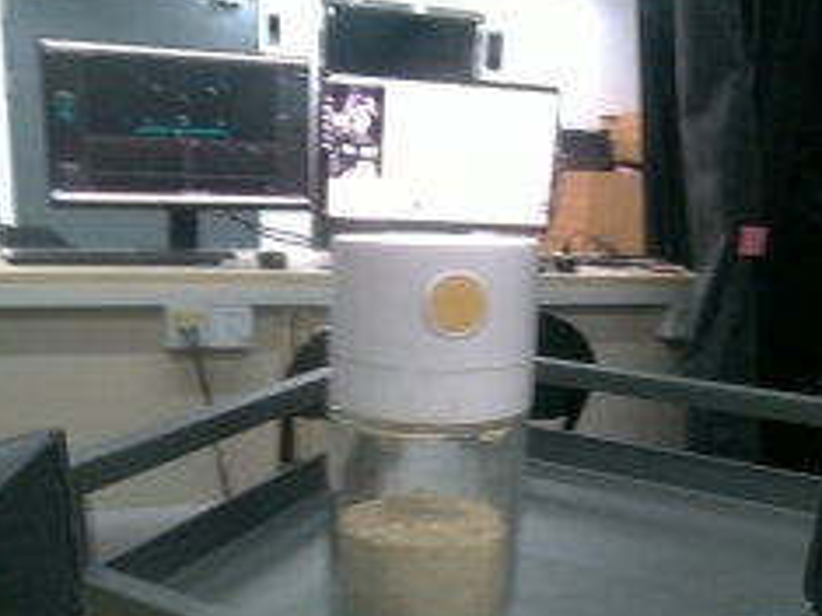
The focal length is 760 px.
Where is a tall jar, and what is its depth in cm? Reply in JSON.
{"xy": [431, 288], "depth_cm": 20.0}
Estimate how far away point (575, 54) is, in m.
3.771
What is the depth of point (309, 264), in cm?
170.1
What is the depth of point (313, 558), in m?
0.318
